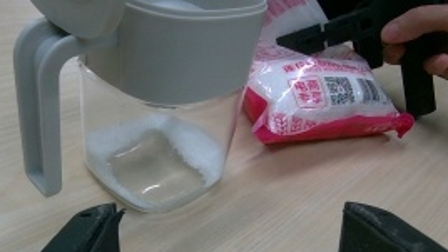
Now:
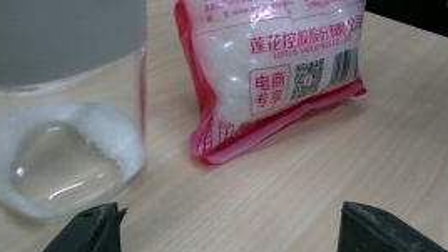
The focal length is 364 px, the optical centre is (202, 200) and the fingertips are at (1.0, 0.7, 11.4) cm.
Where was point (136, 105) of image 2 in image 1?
[228, 129]
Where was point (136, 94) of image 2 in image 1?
[230, 120]
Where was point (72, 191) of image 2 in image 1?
[161, 189]
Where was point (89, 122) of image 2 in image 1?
[179, 136]
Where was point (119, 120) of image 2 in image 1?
[206, 138]
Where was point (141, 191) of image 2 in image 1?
[219, 195]
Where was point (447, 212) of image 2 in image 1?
out of view
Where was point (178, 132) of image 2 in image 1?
[248, 149]
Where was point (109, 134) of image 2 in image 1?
[194, 147]
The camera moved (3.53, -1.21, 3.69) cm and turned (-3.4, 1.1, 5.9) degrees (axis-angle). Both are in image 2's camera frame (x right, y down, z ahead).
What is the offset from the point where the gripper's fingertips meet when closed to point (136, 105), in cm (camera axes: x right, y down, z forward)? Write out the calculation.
Match in image 1: (228, 129)
Lens distortion: small
Without the rotation = (228, 129) rotated by (3.4, -1.1, -5.9) degrees = (213, 104)
Parallax in x = 213 − 136 = 77 px
Pixels from centre = 213 − 202 = 11 px
Depth = (focal length × move right − pixels from centre × move ahead) / parallax = (364 × 3.53 − 11 × 3.69) / 77 = (1284.92 − 40.59) / 77 = 1244.33 / 77 = 16.2 cm
Right of the camera = (x − centre x) × depth / focal length = (136 − 202) × 16.2 / 364 = -2.9 cm
Down from the camera = (y − centre y) × depth / focal length = (105 − 200) × 16.2 / 364 = -4.2 cm
From the fingertips = (right, down, depth) − fingertips = (-2.9, -4.2, 16.2) − (1.0, 0.7, 11.4) = (-3.9, -4.9, 4.8) cm
Is that point where the fingertips would close? no
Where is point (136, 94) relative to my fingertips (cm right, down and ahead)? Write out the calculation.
Match in image 1: (230, 120)
Lens distortion: small
Without the rotation = (230, 120) rotated by (3.4, -1.1, -5.9) degrees = (214, 95)
Parallax in x = 214 − 136 = 78 px
Pixels from centre = 214 − 202 = 12 px
Depth = (focal length × move right − pixels from centre × move ahead) / parallax = (364 × 3.53 − 12 × 3.69) / 78 = (1284.92 − 44.28) / 78 = 1240.64 / 78 = 15.9 cm
Right of the camera = (x − centre x) × depth / focal length = (136 − 202) × 15.9 / 364 = -2.9 cm
Down from the camera = (y − centre y) × depth / focal length = (94 − 200) × 15.9 / 364 = -4.6 cm
From the fingertips = (right, down, depth) − fingertips = (-2.9, -4.6, 15.9) − (1.0, 0.7, 11.4) = (-3.9, -5.3, 4.5) cm
Is that point where the fingertips would close? no
